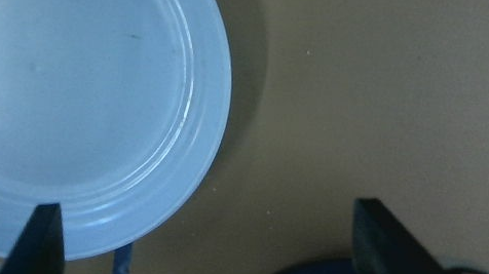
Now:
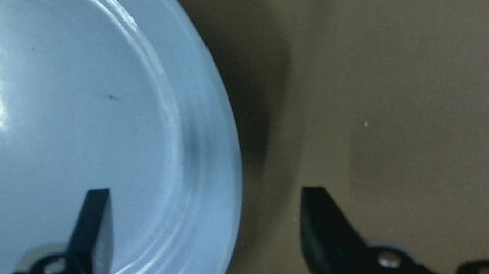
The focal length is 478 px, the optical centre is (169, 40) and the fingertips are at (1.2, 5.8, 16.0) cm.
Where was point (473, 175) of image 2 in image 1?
[376, 87]
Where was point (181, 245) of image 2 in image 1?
[180, 147]
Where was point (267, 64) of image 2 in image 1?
[244, 12]
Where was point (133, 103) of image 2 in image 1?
[149, 40]
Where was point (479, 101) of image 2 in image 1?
[379, 35]
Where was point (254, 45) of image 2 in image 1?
out of view
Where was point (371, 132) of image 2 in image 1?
[312, 58]
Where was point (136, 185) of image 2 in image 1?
[147, 102]
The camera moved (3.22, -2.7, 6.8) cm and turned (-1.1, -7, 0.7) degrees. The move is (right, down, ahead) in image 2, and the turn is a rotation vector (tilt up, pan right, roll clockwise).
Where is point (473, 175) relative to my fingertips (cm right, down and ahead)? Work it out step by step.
Match in image 1: (376, 87)
Lens distortion: small
Without the rotation = (376, 87) rotated by (1.1, 7, -0.7) degrees = (450, 77)
Shift in y = 77 - 175 = -98 px
Pixels from centre = 77 - 40 = 37 px
Depth = (focal length * move down - pixels from centre * move ahead) / shift = (478 * (-2.7) - 37 * 6.8) / (-98) = (-1290.6 - 251.6) / (-98) = -1542.2 / (-98) = 15.7 cm
Right of the camera = (x - centre x) * depth / focal length = (473 - 169) * 15.7 / 478 = 10.0 cm
Down from the camera = (y - centre y) * depth / focal length = (175 - 40) * 15.7 / 478 = 4.4 cm
Offset = (right, down, depth) - fingertips = (10.0, 4.4, 15.7) - (1.2, 5.8, 16.0) = (8.8, -1.4, -0.3) cm
Would closing now pinch that exact spot? no
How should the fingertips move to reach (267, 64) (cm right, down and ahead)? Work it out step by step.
Match in image 1: (244, 12)
Lens distortion: small
Without the rotation = (244, 12) rotated by (1.1, 7, -0.7) degrees = (305, 1)
Shift in y = 1 - 64 = -63 px
Pixels from centre = 1 - 40 = -39 px
Depth = (focal length * move down - pixels from centre * move ahead) / shift = (478 * (-2.7) - (-39) * 6.8) / (-63) = (-1290.6 - (-265.2)) / (-63) = -1025.4 / (-63) = 16.3 cm
Right of the camera = (x - centre x) * depth / focal length = (267 - 169) * 16.3 / 478 = 3.3 cm
Down from the camera = (y - centre y) * depth / focal length = (64 - 40) * 16.3 / 478 = 0.8 cm
Offset = (right, down, depth) - fingertips = (3.3, 0.8, 16.3) - (1.2, 5.8, 16.0) = (2.1, -5.0, 0.3) cm
Would closing now pinch that exact spot? no
